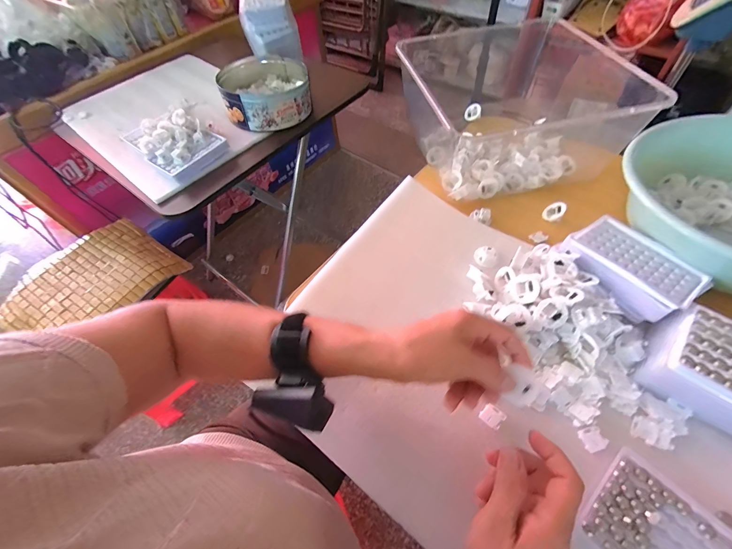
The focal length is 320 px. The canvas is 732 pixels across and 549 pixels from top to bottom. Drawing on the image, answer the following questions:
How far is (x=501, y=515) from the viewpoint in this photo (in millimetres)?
231

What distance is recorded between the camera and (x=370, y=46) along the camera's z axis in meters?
1.881

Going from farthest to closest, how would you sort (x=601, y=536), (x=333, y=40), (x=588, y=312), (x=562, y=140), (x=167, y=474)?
(x=333, y=40) > (x=562, y=140) > (x=588, y=312) > (x=601, y=536) > (x=167, y=474)

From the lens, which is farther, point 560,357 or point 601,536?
point 560,357

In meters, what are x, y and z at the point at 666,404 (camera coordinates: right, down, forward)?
(0.305, 0.132, 0.324)

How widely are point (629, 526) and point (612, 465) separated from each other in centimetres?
4.5

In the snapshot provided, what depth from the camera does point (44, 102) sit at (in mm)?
786

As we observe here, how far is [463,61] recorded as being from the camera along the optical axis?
73.25 inches

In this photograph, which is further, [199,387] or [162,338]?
[199,387]

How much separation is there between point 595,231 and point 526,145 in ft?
0.761

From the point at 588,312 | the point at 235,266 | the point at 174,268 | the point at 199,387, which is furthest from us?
the point at 235,266

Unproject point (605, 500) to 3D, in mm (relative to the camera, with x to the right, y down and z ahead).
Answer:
(212, 201, 283)

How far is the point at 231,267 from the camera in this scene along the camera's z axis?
137.0cm

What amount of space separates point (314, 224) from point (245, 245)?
1.098ft

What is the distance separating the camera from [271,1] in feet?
2.432

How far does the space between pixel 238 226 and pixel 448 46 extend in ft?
5.129

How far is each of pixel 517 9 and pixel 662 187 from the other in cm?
157.4

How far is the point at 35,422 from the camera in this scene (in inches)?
6.93

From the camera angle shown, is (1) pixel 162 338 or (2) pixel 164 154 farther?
(2) pixel 164 154

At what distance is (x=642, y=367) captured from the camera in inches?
13.24

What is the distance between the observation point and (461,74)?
1.915 m

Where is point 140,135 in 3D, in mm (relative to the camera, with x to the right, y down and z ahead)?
(-454, -279, 641)

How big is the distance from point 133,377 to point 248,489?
0.140 m
